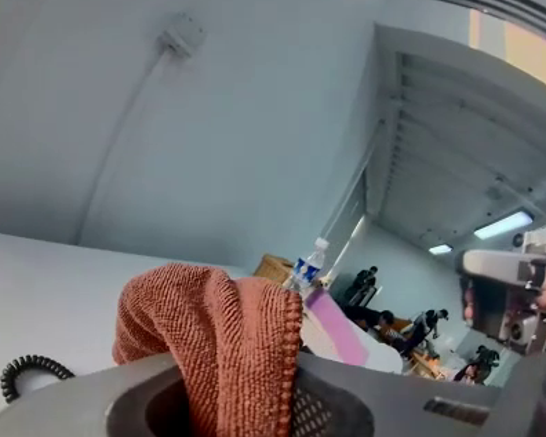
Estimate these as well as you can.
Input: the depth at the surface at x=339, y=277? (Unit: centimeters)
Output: Close to 468.4 cm.
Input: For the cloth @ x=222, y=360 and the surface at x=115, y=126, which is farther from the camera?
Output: The surface at x=115, y=126 is further.
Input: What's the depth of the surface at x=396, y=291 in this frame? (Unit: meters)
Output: Its depth is about 4.331 m.
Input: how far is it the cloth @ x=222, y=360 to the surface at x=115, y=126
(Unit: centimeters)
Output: 48.5 cm
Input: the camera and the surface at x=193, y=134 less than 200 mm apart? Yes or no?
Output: No.
